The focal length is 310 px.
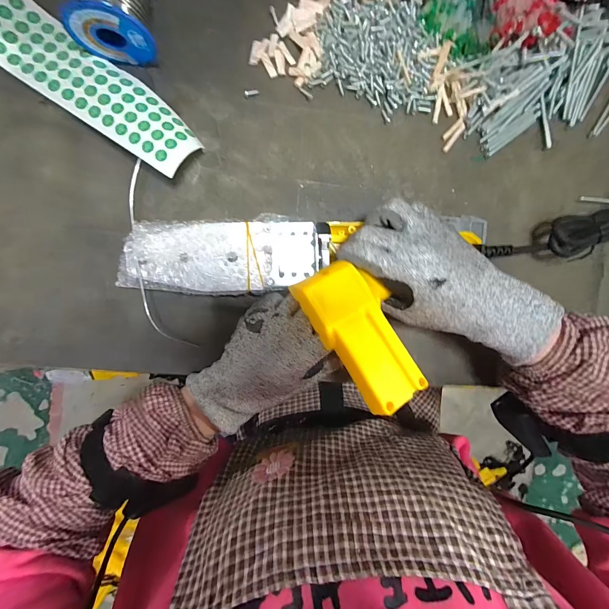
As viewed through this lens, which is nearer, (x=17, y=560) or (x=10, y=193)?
(x=17, y=560)

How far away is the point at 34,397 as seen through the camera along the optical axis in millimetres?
1026

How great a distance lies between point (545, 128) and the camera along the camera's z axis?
0.32 metres

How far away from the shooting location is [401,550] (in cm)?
20.5

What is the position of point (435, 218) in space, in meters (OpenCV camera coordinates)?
(0.107, -0.070, 0.254)

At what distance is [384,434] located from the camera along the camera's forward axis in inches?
13.32

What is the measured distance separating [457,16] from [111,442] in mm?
480

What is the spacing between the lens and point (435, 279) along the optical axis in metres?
0.23

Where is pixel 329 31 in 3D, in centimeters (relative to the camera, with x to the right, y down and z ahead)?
(2.3, -24.9, 28.4)

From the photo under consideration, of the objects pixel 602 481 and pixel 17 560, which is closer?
pixel 17 560

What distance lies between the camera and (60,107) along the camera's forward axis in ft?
0.85

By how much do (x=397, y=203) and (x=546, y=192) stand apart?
0.666 feet

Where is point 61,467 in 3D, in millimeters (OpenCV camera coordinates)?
(-203, 136, 259)

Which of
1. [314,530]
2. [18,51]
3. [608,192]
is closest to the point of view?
[314,530]

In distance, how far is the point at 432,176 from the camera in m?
0.31

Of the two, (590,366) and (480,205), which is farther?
(480,205)

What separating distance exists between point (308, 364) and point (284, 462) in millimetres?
100

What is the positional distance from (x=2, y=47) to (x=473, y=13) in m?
0.40

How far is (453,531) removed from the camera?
0.21m

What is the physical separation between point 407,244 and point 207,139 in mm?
206

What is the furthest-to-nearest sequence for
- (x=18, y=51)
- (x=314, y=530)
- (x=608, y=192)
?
(x=608, y=192), (x=18, y=51), (x=314, y=530)

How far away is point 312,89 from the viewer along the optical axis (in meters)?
0.29

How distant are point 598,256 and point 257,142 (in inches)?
14.97
